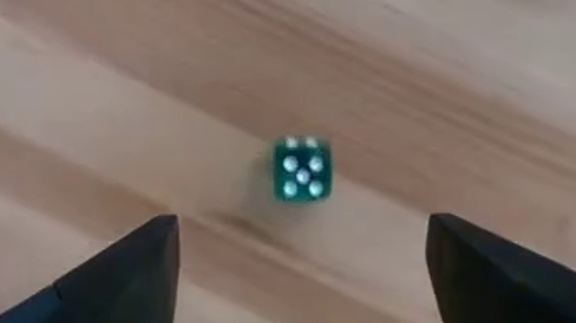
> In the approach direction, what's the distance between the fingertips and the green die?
36 millimetres
